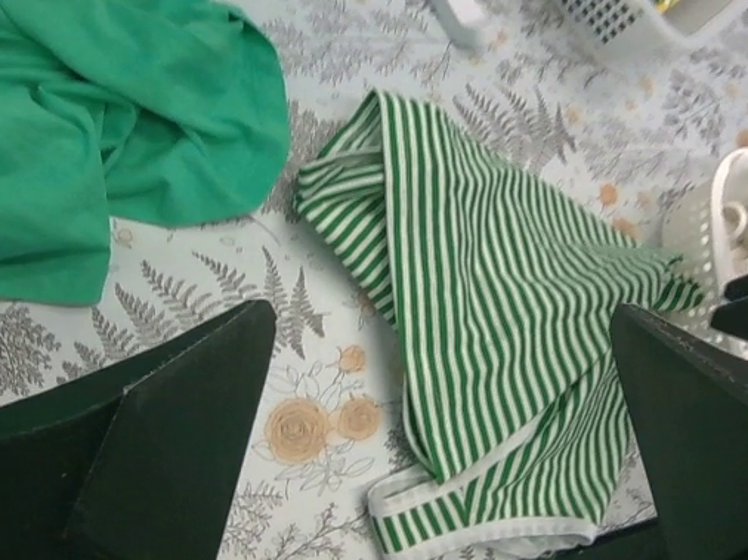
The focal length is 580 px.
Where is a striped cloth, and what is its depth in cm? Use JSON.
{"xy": [498, 282], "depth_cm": 41.4}
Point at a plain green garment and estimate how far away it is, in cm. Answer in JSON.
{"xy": [135, 90], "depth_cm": 32.6}
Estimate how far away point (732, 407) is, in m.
0.088
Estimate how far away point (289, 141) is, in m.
0.399
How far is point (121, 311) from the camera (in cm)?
33.9
